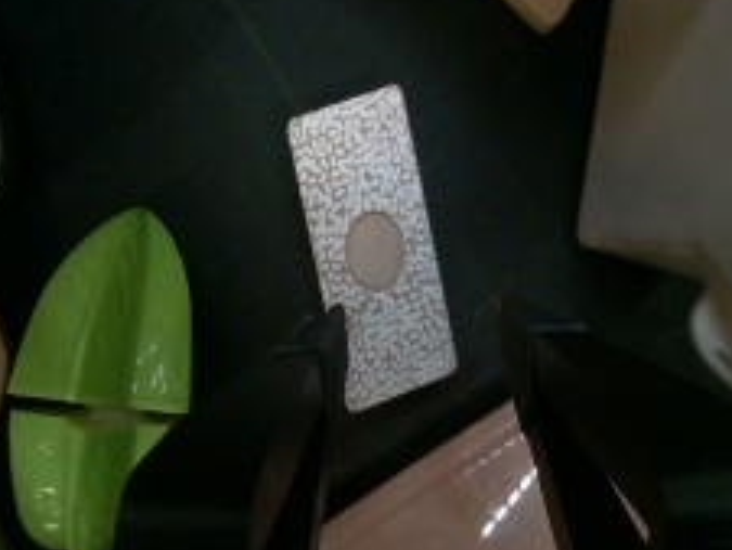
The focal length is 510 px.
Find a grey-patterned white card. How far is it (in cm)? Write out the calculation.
Location: (372, 255)
Edge pixels: (315, 261), (426, 237)
Size in pixels = √((426 - 315)² + (261 - 237)²) = 114 px
Real size ≈ 3.4 cm
Depth = focal length · real size / size in pixels = 510 · 3.4 / 114 = 15.2 cm
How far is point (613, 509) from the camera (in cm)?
10.8
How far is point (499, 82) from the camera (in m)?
0.18
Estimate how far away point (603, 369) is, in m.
0.10
